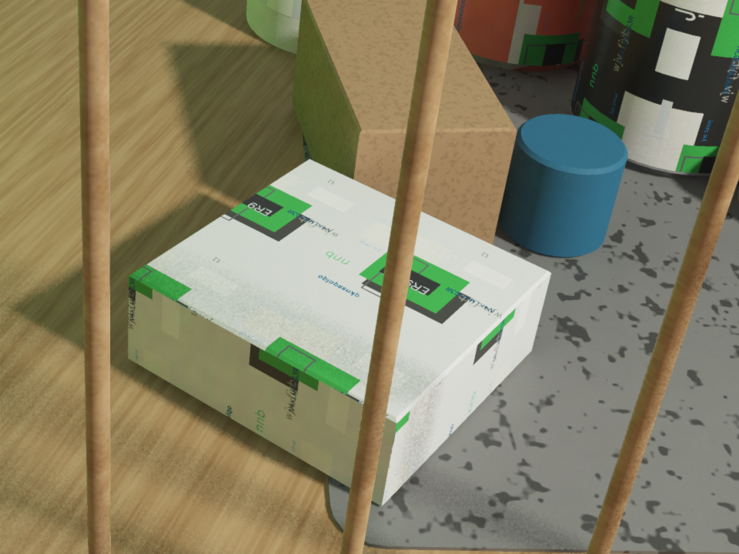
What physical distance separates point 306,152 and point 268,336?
0.143 meters

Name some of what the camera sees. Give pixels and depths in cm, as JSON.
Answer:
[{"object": "box", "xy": [373, 105], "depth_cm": 39.6}]

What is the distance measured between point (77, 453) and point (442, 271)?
10.9cm

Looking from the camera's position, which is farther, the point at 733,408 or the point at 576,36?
the point at 576,36

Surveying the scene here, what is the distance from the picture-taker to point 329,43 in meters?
0.425

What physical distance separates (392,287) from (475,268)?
155mm

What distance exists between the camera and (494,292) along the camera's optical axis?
0.350 m

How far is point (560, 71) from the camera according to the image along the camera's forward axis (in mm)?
528

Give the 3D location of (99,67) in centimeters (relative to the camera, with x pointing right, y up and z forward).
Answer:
(-3.8, 2.9, 18.0)

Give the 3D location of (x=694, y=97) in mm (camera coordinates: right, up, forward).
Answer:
(113, 62, 446)

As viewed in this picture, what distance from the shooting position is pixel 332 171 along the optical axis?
38.9cm

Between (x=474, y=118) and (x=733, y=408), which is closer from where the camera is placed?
(x=733, y=408)

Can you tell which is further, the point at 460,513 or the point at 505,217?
the point at 505,217

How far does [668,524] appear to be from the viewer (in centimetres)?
33.0

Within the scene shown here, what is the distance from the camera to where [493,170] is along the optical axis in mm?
402

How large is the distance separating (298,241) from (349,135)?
0.168ft

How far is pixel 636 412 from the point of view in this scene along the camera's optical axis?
0.738 feet

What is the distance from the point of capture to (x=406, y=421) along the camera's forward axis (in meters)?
0.310
